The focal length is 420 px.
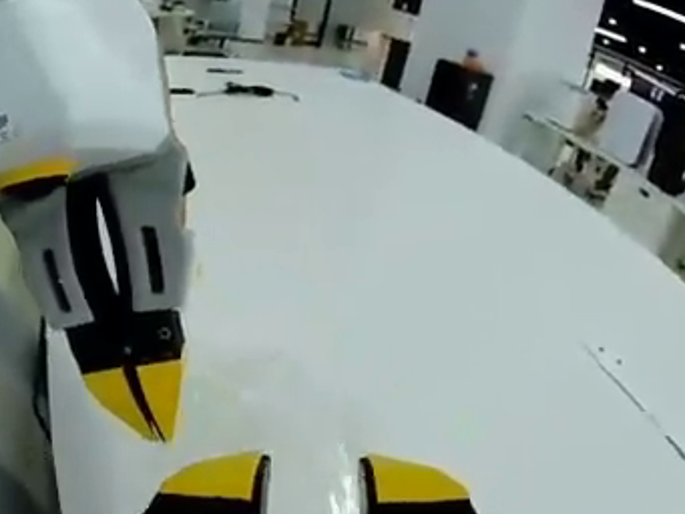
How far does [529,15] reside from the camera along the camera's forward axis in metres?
2.13

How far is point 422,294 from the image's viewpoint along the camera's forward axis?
50.3 cm

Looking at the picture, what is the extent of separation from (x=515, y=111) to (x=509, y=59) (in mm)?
350

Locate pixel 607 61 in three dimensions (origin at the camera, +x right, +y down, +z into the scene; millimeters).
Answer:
(3452, -2473, 4278)

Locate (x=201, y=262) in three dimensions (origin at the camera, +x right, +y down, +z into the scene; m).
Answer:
(-0.155, 0.006, 0.453)

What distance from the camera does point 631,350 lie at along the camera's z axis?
0.51 m

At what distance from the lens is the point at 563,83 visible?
2217 millimetres

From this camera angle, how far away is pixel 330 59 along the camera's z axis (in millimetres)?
5240

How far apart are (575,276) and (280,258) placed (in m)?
0.50

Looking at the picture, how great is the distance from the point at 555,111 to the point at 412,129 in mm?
1675

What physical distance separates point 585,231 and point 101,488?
3.195 ft

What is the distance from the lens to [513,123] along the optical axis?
2489 millimetres

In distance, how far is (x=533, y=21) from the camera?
2.17 metres

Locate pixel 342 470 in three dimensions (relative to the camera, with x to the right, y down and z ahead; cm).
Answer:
(0.2, 15.9, 28.9)

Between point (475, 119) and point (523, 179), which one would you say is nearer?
point (523, 179)

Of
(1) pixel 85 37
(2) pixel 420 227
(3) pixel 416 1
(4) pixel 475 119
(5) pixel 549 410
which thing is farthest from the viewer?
(3) pixel 416 1

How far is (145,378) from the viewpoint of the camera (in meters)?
0.18

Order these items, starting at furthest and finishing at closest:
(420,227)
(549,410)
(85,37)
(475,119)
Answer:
(475,119) → (420,227) → (549,410) → (85,37)

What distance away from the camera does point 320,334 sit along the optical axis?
1.332ft

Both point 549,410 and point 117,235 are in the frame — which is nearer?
point 117,235

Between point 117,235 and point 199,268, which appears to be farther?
point 199,268

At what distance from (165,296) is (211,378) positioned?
0.610 ft

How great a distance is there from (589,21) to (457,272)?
292.6cm
